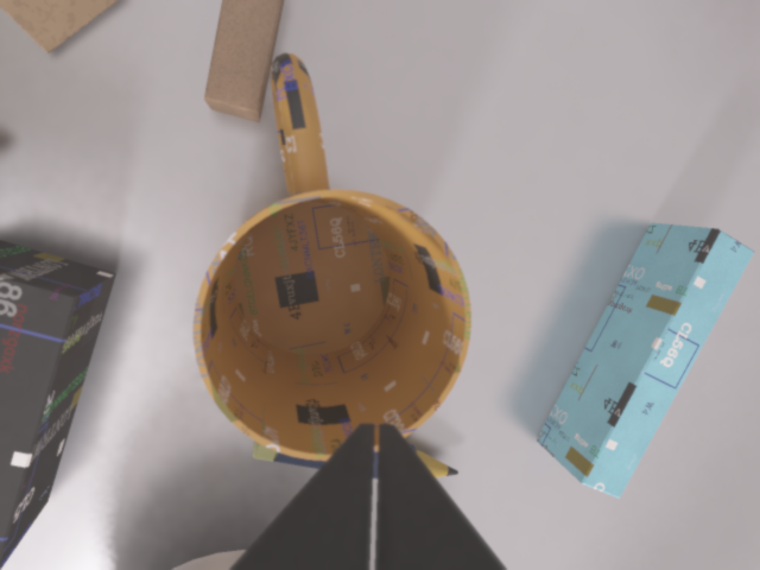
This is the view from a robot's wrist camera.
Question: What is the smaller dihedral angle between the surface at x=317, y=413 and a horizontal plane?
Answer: 88 deg

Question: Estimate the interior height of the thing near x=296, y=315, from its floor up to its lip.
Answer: 7.7 cm

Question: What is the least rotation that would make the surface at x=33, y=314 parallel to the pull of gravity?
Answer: 90 deg

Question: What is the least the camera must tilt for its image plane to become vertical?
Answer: 74 deg

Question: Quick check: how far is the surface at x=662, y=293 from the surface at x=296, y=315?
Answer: 15.5 cm

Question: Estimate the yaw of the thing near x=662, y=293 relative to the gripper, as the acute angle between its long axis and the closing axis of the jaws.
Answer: 65 deg

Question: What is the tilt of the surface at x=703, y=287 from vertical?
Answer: 90 deg

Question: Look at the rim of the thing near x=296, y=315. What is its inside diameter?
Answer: 7.0 cm

